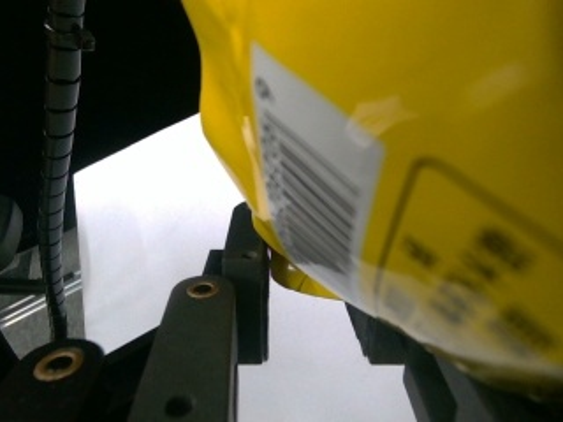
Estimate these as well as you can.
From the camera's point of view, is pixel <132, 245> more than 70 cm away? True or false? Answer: False
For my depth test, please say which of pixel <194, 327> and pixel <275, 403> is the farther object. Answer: Of pixel <194, 327> and pixel <275, 403>, the one sitting further away is pixel <275, 403>.
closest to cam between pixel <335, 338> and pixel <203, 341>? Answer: Between pixel <335, 338> and pixel <203, 341>, the one closer to the camera is pixel <203, 341>.
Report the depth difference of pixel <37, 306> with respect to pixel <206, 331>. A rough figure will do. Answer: Seen from the camera, pixel <37, 306> lies further off than pixel <206, 331> by about 117 cm.
